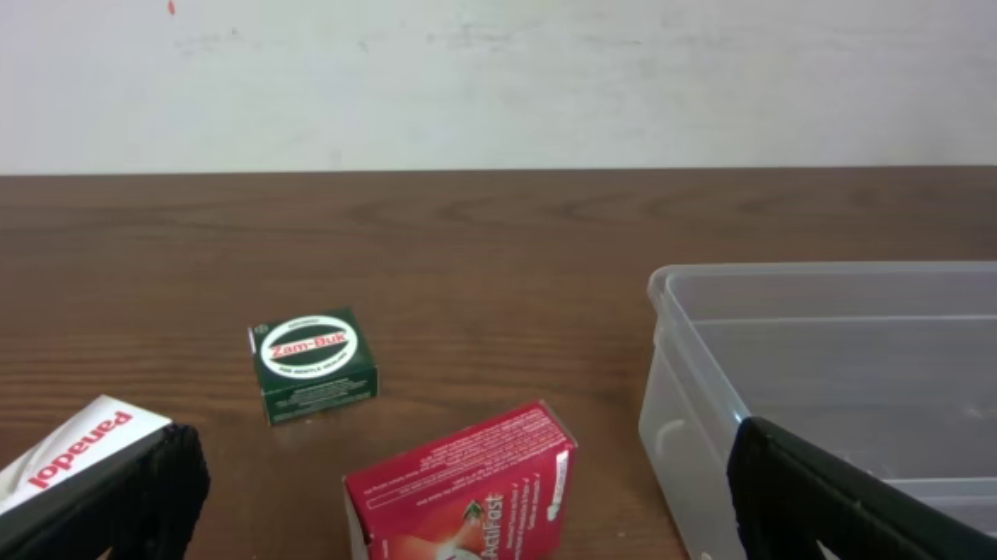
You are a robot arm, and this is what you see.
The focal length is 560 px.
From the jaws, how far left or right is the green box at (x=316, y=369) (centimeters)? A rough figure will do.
8 centimeters left
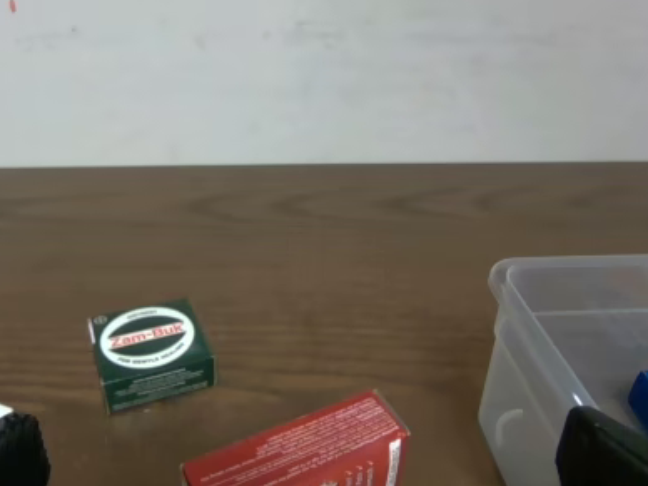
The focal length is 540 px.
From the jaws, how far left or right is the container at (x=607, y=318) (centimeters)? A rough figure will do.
17 centimeters right
